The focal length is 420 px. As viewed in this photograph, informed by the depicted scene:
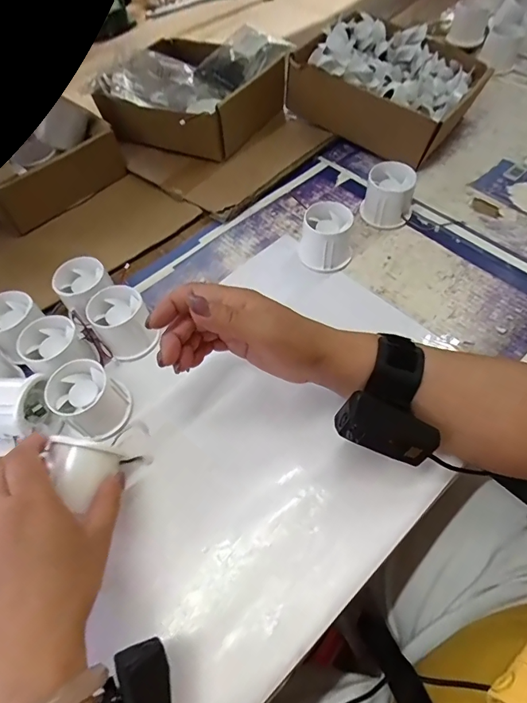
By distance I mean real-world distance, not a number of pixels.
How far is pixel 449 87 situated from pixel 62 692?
28.20 inches

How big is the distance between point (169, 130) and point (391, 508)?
1.724 feet

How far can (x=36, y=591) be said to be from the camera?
0.737 ft

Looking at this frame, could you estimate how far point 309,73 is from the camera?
0.52 m

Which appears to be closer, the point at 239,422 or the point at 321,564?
the point at 321,564

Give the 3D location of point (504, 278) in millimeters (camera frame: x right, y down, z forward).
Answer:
(251, -76, 436)

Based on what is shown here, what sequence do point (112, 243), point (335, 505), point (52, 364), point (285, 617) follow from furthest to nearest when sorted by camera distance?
point (112, 243)
point (52, 364)
point (335, 505)
point (285, 617)

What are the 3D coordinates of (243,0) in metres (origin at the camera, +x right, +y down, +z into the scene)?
(-0.043, -0.757, 0.904)

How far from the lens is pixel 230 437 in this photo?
37.5cm

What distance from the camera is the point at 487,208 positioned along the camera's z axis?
49.7 centimetres

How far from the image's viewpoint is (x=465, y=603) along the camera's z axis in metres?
0.39

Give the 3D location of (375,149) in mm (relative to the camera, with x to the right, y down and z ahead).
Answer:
(146, -265, 550)

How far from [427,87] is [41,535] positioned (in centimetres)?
65.1

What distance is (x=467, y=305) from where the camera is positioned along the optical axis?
0.42 metres

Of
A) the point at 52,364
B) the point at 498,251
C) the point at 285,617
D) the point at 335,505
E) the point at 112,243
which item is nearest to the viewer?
the point at 285,617

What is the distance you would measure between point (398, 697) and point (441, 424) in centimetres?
21.6

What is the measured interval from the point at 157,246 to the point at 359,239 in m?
0.24

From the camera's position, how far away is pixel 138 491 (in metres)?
0.36

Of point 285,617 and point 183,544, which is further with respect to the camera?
point 183,544

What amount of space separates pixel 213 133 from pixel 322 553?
0.48m

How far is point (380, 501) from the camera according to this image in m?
0.33

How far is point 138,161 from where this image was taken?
592mm

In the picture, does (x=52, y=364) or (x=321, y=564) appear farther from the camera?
(x=52, y=364)
